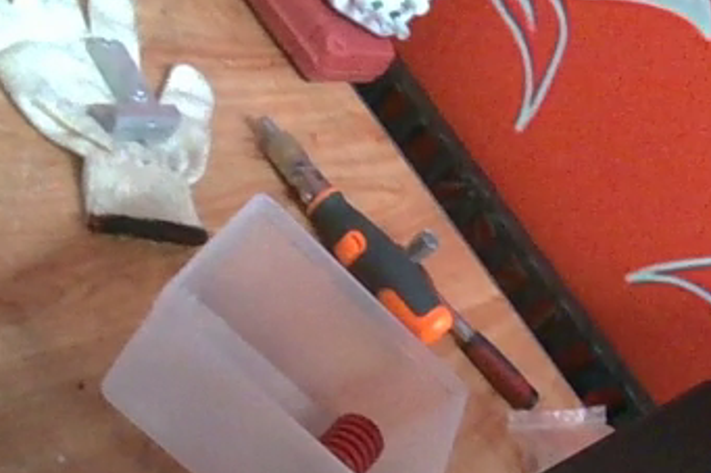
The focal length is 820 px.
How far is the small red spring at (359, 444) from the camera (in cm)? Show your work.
Real span ≈ 2.7 cm
Opposite edges: (335, 420), (374, 459)
Span in pixels = √((374 − 335)² + (459 − 420)²) = 55 px
Distance = focal length × real span ÷ span in pixels = 820 × 2.7 ÷ 55 = 40.3 cm
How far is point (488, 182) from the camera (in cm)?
73.2
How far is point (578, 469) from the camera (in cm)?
13.5
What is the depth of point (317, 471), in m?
0.33
